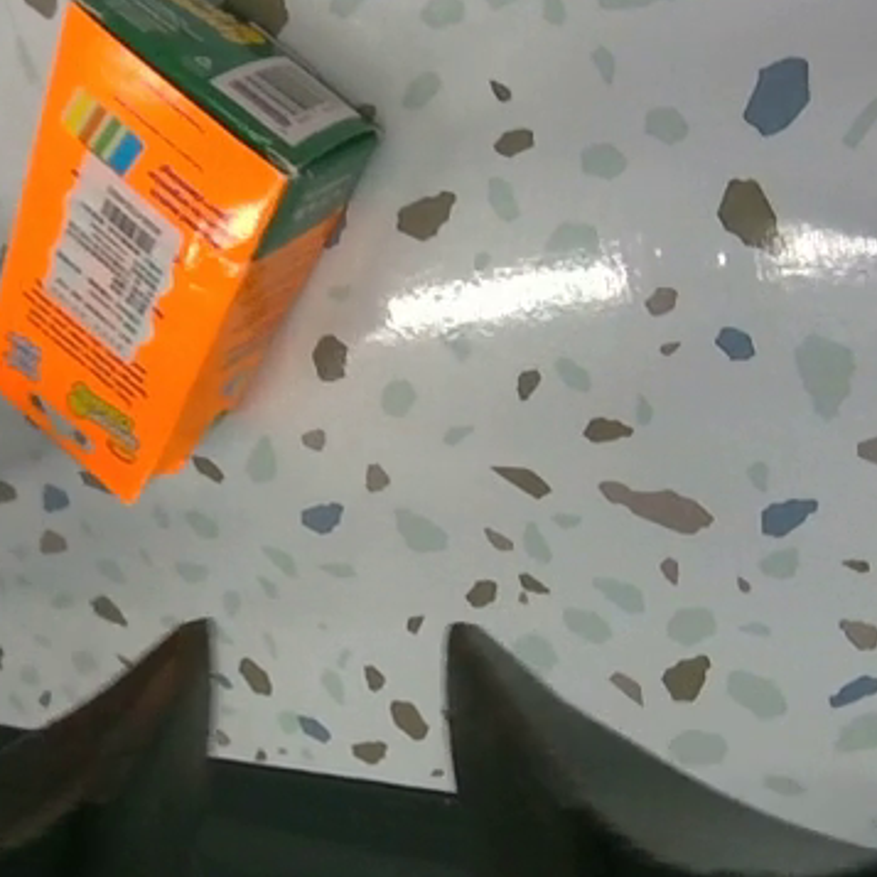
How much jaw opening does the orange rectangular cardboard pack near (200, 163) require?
~7.7 cm
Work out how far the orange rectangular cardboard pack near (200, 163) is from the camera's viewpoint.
~22.7 cm
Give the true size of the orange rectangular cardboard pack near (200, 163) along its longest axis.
~13.6 cm
